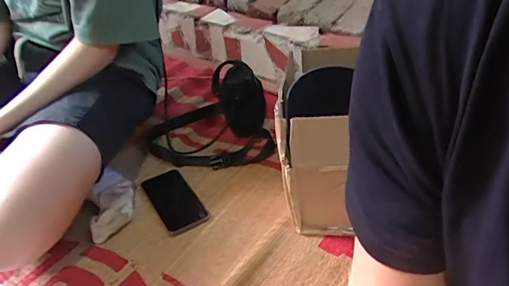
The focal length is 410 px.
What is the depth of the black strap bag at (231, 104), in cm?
87.0
